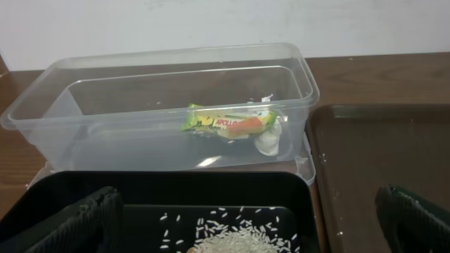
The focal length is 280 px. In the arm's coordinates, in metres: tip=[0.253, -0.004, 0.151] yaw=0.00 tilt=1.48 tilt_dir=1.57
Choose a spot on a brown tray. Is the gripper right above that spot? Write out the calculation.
Brown tray: at (434, 149)
Spot straight below the gripper: below the image
Gap right in the image ~ 0.233 m
Gap up in the image ~ 0.201 m
Image right, in the arm's axes = (cos(yaw), sin(yaw)) = (cos(0.00), sin(0.00)) = (1.000, 0.000)
Image up, in the arm's axes = (-sin(yaw), cos(yaw)) = (0.000, 1.000)
Move = gap right * image right + gap up * image up = 0.233 * (1.000, 0.000) + 0.201 * (0.000, 1.000) = (0.233, 0.201) m
New position = tip + move = (0.253, -0.004) + (0.233, 0.201) = (0.486, 0.197) m
Length of the move = sqrt(0.233**2 + 0.201**2) = 0.308 m
Lined up (within 0.02 m)? 0.308 >= 0.02, so no
